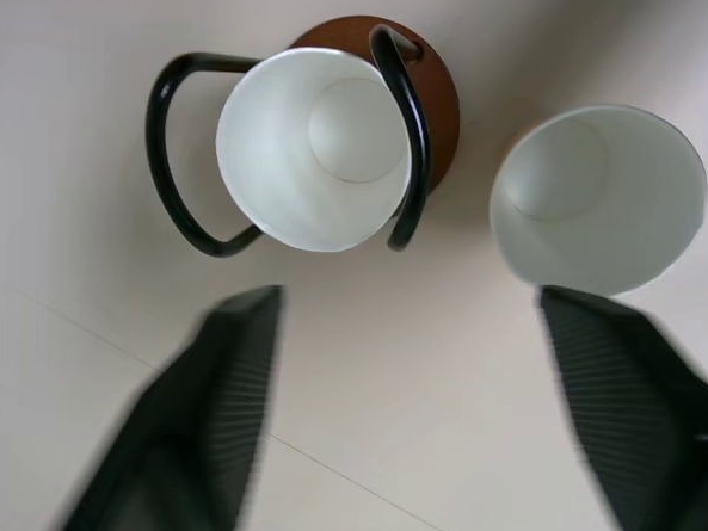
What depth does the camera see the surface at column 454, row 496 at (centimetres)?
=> 35.8cm
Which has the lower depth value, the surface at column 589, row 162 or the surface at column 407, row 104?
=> the surface at column 407, row 104
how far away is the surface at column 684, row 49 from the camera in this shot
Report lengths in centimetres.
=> 22.0cm
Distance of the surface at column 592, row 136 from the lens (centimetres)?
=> 22.7cm
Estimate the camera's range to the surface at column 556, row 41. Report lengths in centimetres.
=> 22.8cm
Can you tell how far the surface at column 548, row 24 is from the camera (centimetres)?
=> 22.6cm
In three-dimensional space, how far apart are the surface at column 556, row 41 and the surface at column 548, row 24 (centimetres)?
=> 0.9cm
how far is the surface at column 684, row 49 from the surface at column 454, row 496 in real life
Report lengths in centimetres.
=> 32.4cm
